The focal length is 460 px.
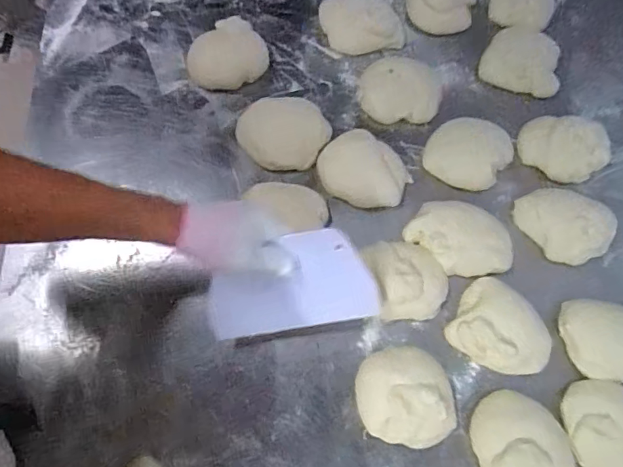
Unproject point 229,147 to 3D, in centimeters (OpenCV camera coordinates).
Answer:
(-11.7, -12.3, 65.3)

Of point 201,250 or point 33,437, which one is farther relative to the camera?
point 33,437

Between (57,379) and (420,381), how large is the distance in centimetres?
43.8

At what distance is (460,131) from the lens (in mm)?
647

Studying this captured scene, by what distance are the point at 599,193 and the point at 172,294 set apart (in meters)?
0.610

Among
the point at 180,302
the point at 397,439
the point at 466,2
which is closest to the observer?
the point at 397,439

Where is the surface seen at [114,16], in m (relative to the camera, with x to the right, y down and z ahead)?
(-0.309, -0.340, 0.715)

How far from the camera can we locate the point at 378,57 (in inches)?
27.68

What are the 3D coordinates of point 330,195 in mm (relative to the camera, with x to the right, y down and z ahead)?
(25, -51, 620)

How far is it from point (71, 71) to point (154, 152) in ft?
0.620

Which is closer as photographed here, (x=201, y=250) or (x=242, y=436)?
(x=201, y=250)

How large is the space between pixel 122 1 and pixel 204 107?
238 millimetres

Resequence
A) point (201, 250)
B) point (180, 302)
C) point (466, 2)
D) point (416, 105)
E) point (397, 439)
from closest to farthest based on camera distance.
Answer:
point (201, 250), point (397, 439), point (180, 302), point (416, 105), point (466, 2)

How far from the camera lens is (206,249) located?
449 millimetres

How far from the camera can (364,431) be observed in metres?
0.544

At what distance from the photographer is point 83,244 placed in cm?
59.7

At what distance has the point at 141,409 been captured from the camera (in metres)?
0.548

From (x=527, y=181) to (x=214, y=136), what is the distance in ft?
1.489

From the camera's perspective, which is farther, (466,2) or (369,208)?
(466,2)

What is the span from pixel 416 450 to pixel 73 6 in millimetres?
805

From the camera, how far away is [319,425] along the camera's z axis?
0.548 metres

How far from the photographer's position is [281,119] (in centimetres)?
64.2

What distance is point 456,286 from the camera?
0.652m
